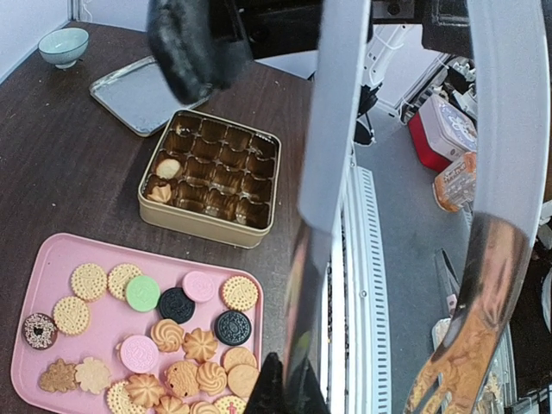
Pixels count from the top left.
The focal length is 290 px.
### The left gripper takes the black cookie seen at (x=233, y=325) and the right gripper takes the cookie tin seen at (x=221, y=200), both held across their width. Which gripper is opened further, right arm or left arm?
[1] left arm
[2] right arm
2

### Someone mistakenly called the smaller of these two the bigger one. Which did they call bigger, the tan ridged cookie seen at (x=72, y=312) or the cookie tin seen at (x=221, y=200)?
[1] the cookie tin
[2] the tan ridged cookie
2

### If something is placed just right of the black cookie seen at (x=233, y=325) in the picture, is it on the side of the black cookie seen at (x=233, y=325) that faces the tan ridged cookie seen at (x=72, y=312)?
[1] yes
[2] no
2

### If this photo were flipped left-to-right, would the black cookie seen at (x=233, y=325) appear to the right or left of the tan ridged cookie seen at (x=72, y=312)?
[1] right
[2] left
2

